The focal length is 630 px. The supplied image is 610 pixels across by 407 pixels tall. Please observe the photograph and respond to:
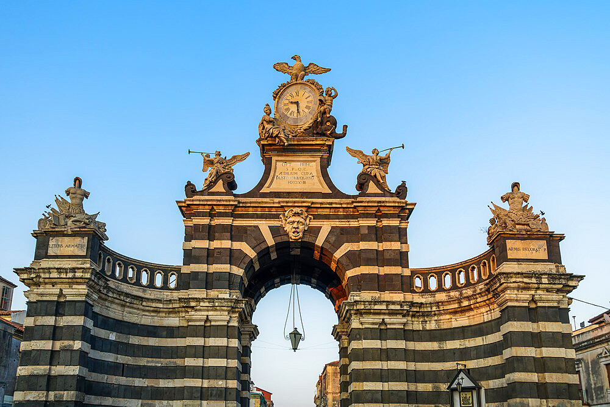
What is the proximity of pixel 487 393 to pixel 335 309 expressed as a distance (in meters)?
9.96

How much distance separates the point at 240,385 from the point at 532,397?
11.5 meters

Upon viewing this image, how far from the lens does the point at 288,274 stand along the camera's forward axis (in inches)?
1266

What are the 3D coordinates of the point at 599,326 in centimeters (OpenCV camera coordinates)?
(1854, 772, 3975)

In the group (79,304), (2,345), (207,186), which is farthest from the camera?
(2,345)

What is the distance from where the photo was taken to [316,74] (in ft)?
101

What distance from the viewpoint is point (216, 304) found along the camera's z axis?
83.5 ft

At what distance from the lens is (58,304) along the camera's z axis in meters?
23.6

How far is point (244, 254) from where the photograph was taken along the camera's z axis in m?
26.9

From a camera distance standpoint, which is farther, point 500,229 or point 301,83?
point 301,83

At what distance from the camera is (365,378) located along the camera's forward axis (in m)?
25.0

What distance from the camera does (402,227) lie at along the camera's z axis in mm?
27797

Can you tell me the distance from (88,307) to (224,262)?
567cm

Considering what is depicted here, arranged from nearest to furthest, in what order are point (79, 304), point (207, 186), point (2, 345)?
point (79, 304) → point (207, 186) → point (2, 345)

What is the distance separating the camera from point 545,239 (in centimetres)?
2502

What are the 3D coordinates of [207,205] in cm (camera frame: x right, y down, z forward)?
(-424, 8, 2734)

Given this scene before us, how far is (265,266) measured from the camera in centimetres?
2911

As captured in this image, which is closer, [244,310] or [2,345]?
[244,310]

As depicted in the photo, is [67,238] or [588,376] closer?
[67,238]

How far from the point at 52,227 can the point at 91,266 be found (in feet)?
7.71

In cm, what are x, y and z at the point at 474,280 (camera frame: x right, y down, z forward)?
(713, 324, 2659)

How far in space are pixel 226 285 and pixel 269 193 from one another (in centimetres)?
463

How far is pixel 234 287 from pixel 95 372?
628 centimetres
